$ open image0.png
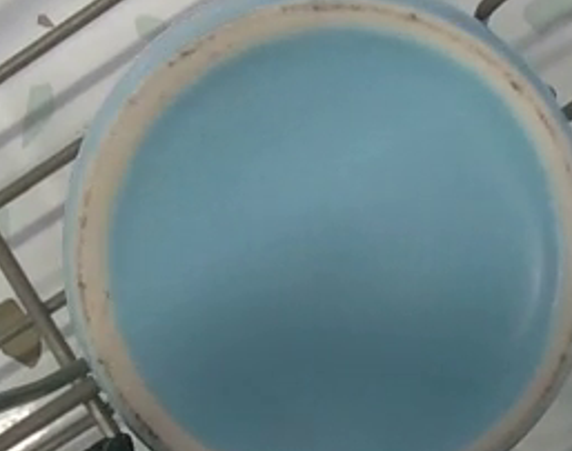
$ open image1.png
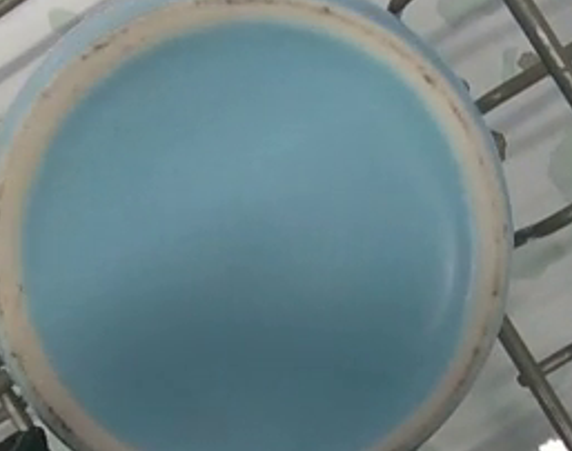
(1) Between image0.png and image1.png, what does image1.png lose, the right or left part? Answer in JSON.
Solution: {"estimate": "left"}
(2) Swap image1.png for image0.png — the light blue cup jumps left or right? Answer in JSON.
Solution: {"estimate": "right"}
